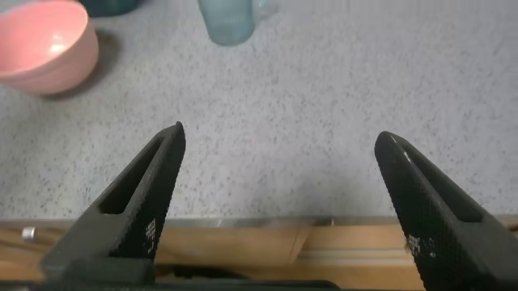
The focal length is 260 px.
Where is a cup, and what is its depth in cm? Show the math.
Pixel: (228, 19)
Edges: (205, 23), (254, 23)
Size in pixels = 254 − 205 = 49 px
Physical size ≈ 7.3 cm
Distance = focal length × physical size ÷ size in pixels = 260 × 7.3 ÷ 49 = 38.7 cm
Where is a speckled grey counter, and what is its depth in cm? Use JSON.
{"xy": [324, 121], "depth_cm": 32.0}
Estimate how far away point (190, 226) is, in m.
0.268
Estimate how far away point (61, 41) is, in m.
0.397
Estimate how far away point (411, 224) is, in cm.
9.3
